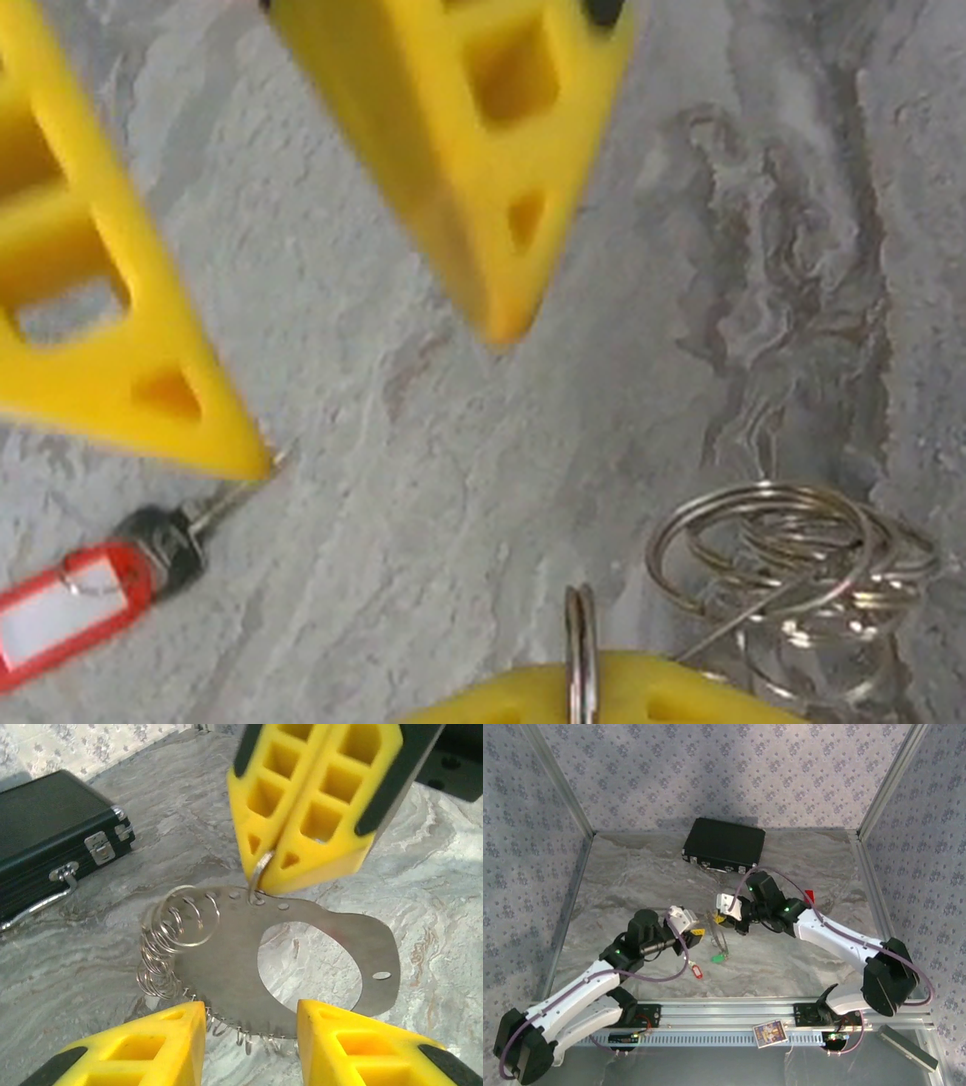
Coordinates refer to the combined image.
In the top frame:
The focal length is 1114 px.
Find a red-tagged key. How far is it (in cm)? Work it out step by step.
Pixel: (55, 611)
Endpoints: (79, 549), (126, 628)
Apparent size = sqrt((126 - 79)^2 + (628 - 549)^2) = 92 px
Physical size: about 2.3 cm
Depth = focal length * physical size / apparent size = 1114 * 2.3 / 92 = 27.8 cm
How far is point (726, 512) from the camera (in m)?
0.311
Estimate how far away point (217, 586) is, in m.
0.280
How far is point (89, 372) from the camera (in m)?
0.101
